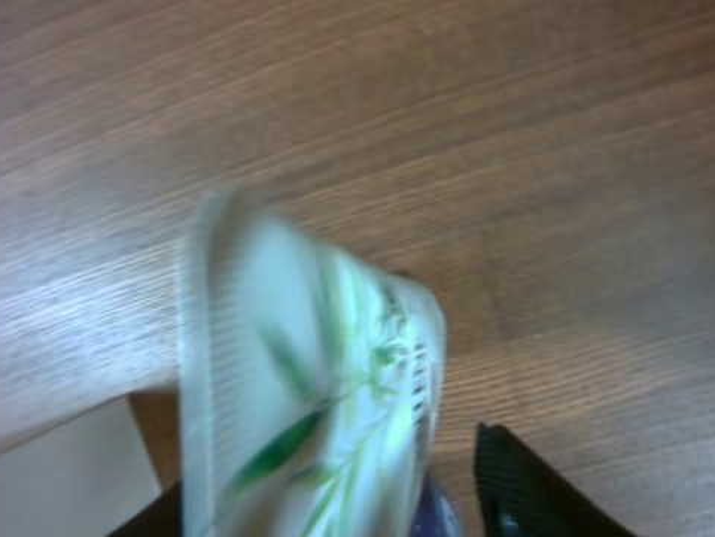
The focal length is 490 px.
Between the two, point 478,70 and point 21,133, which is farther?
point 21,133

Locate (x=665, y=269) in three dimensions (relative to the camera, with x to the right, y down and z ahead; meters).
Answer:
(0.151, 0.000, 0.228)

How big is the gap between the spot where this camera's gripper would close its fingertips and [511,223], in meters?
0.17

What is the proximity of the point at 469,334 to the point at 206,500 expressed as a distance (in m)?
0.20

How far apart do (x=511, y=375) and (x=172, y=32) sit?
25.3cm

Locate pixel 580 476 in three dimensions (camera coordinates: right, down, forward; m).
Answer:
(0.113, 0.105, 0.237)

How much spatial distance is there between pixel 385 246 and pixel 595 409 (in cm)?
13.3

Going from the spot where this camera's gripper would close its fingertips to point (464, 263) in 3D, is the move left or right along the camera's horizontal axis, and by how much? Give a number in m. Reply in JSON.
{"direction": "right", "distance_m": 0.049}

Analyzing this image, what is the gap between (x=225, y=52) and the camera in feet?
0.84

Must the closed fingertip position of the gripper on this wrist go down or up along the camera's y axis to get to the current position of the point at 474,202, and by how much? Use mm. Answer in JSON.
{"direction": "up", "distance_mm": 68}

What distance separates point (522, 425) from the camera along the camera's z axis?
0.790 ft

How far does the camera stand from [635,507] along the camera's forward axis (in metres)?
0.23

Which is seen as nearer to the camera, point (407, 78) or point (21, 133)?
point (407, 78)

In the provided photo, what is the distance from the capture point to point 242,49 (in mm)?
255

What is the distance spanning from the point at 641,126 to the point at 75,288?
309 millimetres

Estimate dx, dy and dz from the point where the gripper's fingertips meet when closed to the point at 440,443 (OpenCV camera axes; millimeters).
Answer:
(38, 56, 152)

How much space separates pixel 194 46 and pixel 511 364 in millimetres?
234

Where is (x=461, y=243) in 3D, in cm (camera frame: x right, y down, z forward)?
(5.3, -1.2, 24.2)

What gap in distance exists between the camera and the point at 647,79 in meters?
0.23

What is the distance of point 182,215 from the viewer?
0.26 meters

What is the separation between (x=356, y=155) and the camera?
0.25 metres

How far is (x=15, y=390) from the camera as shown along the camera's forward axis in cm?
28.1

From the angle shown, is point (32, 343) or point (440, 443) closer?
point (440, 443)

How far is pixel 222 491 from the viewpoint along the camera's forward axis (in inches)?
2.73

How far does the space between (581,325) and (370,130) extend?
5.71 inches
